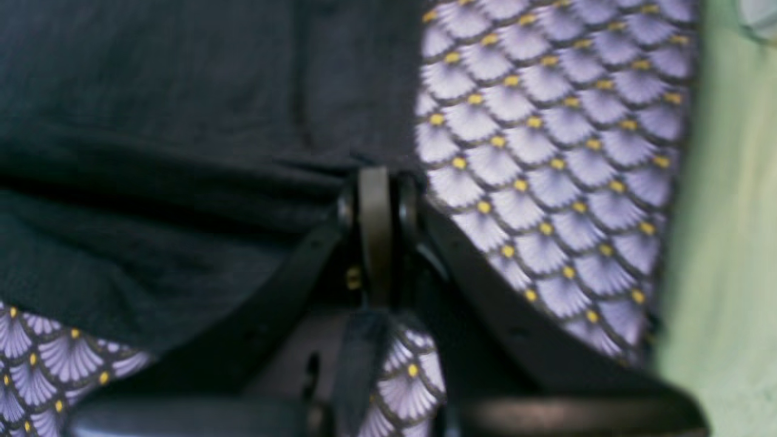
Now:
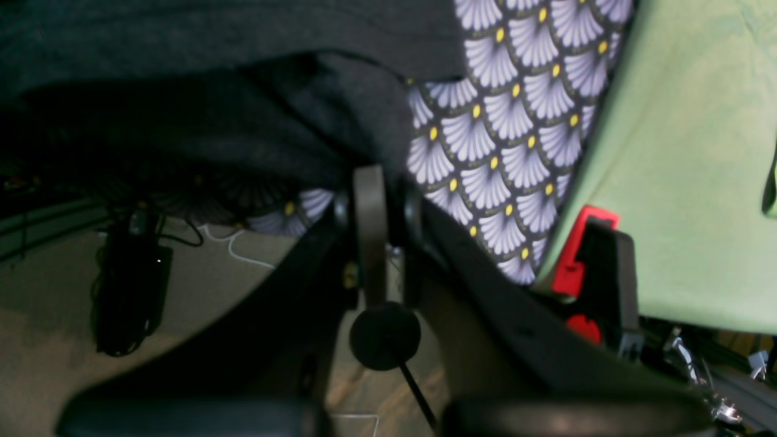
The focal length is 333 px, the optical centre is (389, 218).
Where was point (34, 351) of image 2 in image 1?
out of view
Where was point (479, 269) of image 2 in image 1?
on the gripper
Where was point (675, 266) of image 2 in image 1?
out of view
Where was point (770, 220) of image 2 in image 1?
out of view
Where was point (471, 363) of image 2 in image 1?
on the gripper
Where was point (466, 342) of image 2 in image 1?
on the gripper
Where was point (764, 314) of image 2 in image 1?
out of view
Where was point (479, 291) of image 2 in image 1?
on the gripper
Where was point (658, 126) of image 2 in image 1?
out of view
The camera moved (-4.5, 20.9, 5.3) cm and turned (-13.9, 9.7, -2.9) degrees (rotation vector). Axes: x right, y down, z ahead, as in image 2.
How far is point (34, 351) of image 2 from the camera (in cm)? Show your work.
Match in image 1: out of view, so can't triangulate
Depth by eye: about 74.1 cm
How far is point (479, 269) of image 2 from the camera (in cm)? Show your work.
Match in image 1: it moves with the camera, so can't triangulate
Depth by eye: about 7.3 cm
